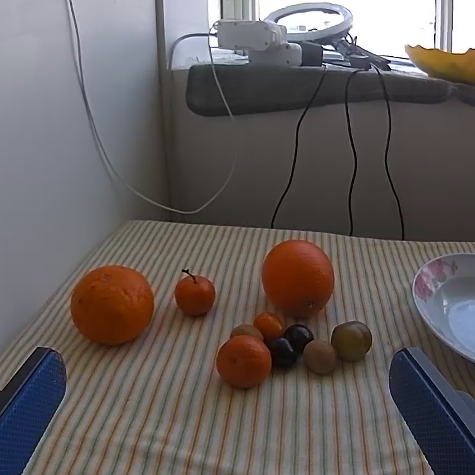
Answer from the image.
Which has the narrower real-world width, the large orange at (114, 298) or the tiny orange fruit at (243, 357)?

The tiny orange fruit.

With the tiny orange fruit at (243, 357) as the goal, is the required motion of the large orange at (114, 298) to the left or to the right in the image?

Right.

